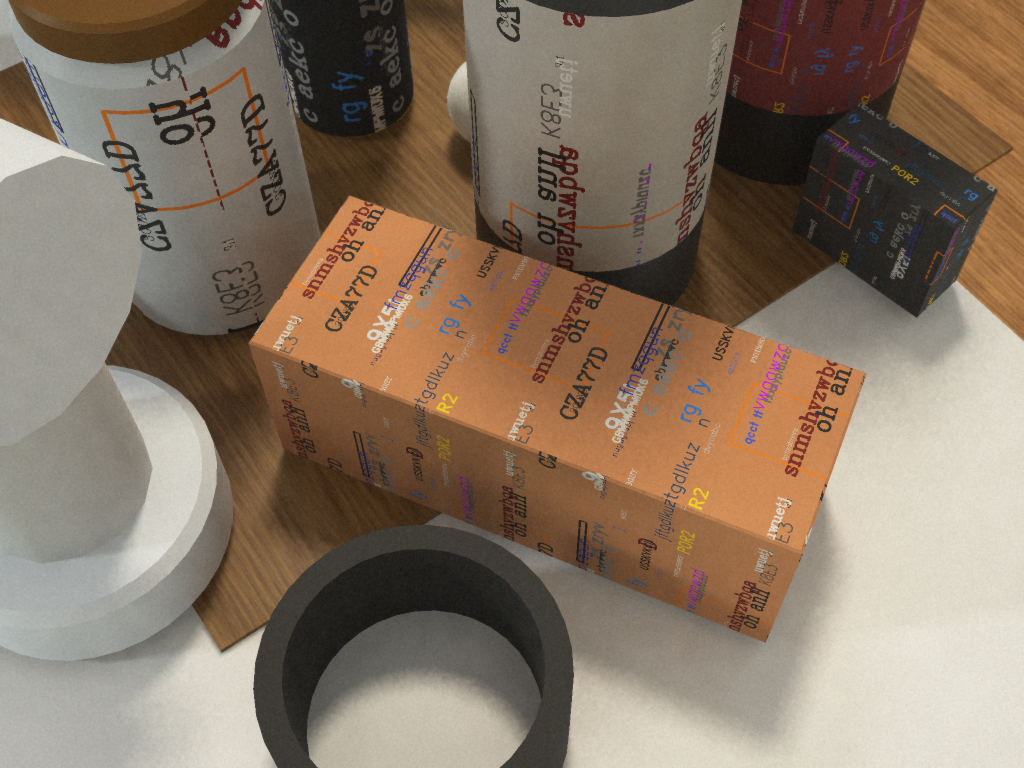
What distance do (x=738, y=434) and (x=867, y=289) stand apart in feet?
0.483

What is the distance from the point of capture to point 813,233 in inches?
19.62

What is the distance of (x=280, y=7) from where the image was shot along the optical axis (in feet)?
1.592

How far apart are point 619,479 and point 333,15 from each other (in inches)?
8.81

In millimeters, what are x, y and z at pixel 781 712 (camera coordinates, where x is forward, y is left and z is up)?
(403, -86, -105)

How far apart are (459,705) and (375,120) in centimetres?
25.1

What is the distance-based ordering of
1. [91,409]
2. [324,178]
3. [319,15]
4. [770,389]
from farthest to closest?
[324,178]
[319,15]
[770,389]
[91,409]

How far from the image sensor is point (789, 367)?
39.0 centimetres

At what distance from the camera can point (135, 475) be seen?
395mm

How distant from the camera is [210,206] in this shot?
0.419m

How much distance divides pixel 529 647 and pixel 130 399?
15.9 centimetres

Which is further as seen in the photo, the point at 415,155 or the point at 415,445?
the point at 415,155

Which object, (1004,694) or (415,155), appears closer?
(1004,694)

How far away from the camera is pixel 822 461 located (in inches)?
14.64

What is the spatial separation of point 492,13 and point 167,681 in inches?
9.30

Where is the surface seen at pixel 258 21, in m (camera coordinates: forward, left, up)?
(0.388, 0.078, 0.112)

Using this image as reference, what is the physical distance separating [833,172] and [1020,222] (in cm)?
135.4

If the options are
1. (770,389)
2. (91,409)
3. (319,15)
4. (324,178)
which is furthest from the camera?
(324,178)

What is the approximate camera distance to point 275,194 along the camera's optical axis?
0.437m

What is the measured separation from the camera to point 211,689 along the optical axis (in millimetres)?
409

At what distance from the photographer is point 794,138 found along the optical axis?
0.499 m

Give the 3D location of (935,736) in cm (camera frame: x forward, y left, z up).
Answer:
(39.8, -13.4, -11.2)

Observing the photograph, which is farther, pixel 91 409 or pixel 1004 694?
pixel 1004 694
